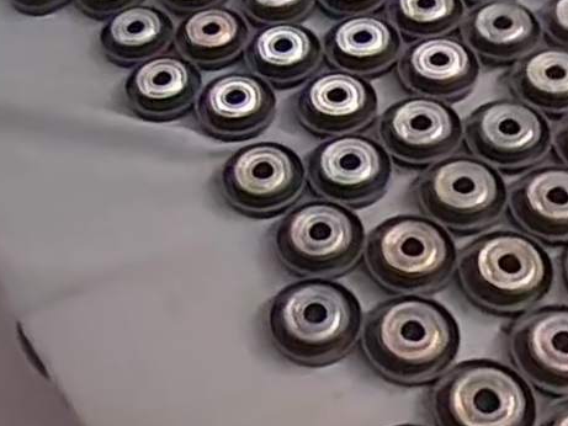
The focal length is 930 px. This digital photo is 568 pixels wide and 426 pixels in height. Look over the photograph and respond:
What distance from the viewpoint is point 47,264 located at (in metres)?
0.356

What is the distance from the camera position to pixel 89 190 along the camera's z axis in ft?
1.236

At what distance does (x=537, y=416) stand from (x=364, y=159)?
0.116m

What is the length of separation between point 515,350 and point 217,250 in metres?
0.114

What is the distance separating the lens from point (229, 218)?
1.193 feet

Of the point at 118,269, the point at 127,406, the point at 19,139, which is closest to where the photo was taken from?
the point at 127,406

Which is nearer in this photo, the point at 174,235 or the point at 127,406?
the point at 127,406

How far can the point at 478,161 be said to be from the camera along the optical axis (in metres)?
0.365

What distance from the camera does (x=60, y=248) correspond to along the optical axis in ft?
1.176

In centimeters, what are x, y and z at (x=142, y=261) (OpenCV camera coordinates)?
(-5.3, 1.8, 34.9)

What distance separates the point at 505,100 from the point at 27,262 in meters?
0.201

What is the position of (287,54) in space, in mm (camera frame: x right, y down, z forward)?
(1, -68, 401)

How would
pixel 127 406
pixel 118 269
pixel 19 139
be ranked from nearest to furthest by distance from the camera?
1. pixel 127 406
2. pixel 118 269
3. pixel 19 139

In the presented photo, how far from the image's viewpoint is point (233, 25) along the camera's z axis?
1.360ft

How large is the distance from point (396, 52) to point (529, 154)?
0.075 m

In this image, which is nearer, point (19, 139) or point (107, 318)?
point (107, 318)

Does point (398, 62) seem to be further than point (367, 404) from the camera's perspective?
Yes

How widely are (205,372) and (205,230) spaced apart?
0.201ft

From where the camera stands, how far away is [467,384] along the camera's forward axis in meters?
0.311

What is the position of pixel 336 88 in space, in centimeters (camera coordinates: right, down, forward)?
(2.2, -5.2, 38.6)

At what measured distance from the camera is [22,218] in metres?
0.374

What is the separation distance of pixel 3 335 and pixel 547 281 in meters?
0.916

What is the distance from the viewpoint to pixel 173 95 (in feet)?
1.296
